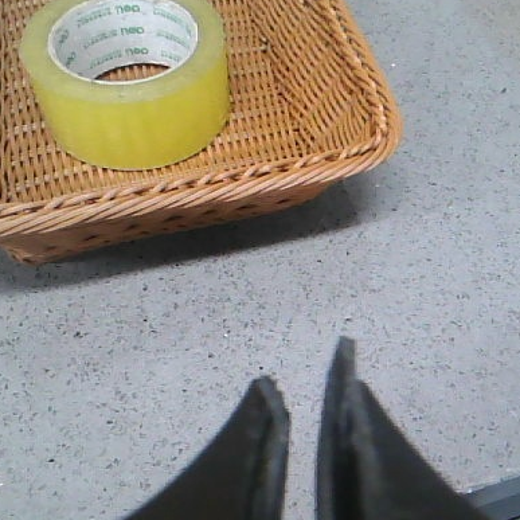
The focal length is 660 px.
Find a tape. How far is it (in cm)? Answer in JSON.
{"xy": [151, 122], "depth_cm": 35.3}
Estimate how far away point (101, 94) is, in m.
0.341
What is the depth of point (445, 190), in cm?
40.0
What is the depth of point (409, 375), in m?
0.326
